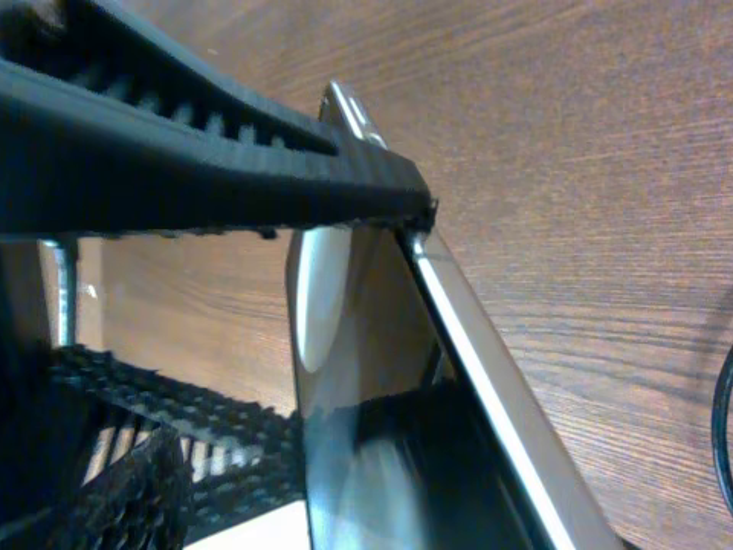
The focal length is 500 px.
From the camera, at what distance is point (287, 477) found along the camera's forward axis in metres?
0.11

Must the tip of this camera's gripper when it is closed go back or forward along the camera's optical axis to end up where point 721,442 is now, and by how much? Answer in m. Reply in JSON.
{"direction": "forward", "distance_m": 0.100}

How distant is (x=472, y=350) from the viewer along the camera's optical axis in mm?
63

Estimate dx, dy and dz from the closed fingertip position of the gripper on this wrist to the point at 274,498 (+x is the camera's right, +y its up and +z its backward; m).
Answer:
(-0.012, -0.015, -0.013)

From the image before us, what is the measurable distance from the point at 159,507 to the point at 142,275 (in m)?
0.61

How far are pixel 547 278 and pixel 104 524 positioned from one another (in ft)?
0.72

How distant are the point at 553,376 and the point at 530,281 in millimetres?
46

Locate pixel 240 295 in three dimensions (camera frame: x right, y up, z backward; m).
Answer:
(-0.117, -0.019, -0.450)

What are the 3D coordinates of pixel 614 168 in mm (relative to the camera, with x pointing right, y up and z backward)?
(107, 46, -223)

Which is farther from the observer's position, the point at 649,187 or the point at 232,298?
the point at 232,298

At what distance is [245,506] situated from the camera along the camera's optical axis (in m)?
0.10

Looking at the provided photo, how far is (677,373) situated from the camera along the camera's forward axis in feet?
0.68

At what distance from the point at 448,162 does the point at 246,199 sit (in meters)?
0.24

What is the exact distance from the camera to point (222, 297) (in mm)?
477

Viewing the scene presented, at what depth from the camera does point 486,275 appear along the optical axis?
0.883ft

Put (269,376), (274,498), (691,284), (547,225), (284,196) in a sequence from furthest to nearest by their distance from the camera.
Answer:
(269,376) > (547,225) > (691,284) > (274,498) > (284,196)

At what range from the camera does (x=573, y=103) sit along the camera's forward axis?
0.24 metres

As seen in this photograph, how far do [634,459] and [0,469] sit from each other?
230 millimetres

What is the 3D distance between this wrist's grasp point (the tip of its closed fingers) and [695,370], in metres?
0.17

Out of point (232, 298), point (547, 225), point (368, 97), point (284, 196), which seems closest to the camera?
point (284, 196)

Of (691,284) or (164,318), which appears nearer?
(691,284)

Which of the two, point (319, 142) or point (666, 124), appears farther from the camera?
point (666, 124)

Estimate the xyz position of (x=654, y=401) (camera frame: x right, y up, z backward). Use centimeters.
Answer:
(11.8, -5.2, -21.4)

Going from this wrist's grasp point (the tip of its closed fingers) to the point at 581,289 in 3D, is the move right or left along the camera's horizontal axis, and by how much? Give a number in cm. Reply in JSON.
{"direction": "right", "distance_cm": 10.5}

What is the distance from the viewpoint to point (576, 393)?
23.6 centimetres

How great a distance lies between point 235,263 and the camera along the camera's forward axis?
1.496 feet
